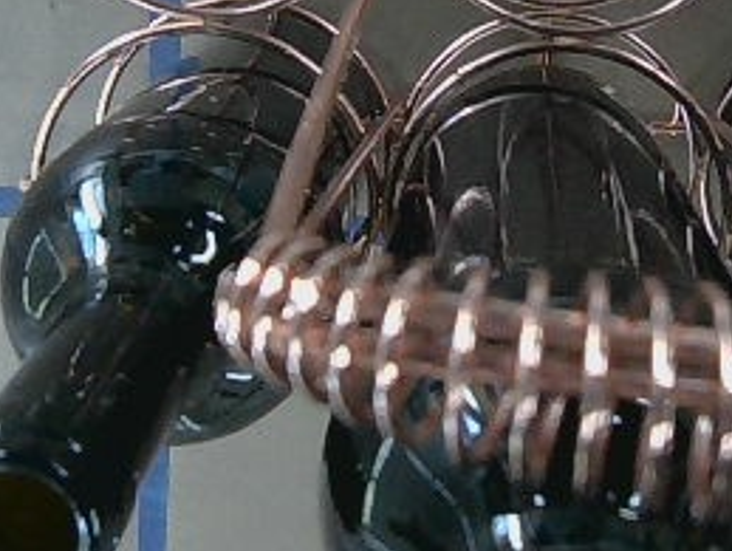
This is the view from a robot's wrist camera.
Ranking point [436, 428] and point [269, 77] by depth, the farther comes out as point [269, 77].
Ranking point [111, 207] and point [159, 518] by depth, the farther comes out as point [159, 518].
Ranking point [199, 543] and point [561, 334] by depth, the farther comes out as point [199, 543].
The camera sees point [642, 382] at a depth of 0.112 meters.
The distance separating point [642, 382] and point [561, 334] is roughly 0.008 meters.
